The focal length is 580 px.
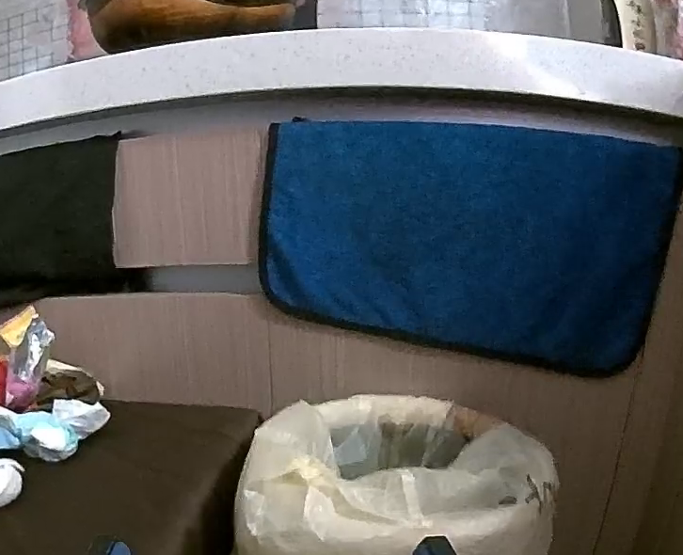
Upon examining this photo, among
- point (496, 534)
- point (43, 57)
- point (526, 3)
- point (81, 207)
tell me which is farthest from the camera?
point (43, 57)

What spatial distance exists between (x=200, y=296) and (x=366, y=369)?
0.172 m

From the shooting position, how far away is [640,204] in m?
0.476

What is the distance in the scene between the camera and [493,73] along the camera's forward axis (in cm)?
45.7

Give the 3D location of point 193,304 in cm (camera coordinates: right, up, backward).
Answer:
(-14.3, -2.4, -54.9)

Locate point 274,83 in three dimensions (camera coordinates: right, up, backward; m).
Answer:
(-0.053, 0.169, -0.478)

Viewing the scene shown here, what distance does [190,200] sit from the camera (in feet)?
1.738

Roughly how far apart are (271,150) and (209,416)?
256mm

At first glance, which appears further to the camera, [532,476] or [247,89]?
[247,89]

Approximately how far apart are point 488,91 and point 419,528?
1.152 feet

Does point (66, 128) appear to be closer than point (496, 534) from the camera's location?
No

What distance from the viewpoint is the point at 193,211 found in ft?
1.745

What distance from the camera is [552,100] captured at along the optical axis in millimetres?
466

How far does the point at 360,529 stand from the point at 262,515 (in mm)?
66

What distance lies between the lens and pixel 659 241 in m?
0.478

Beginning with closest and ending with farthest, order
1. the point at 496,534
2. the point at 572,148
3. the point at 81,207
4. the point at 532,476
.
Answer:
the point at 496,534, the point at 532,476, the point at 572,148, the point at 81,207

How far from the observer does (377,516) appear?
31.8 cm

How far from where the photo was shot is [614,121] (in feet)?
1.589

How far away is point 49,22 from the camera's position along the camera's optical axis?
1.071m

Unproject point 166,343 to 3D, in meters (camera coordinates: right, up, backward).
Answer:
(-0.175, -0.064, -0.558)

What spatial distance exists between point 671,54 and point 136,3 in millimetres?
679

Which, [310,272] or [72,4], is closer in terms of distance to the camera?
[310,272]

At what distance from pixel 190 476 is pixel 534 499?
258 millimetres
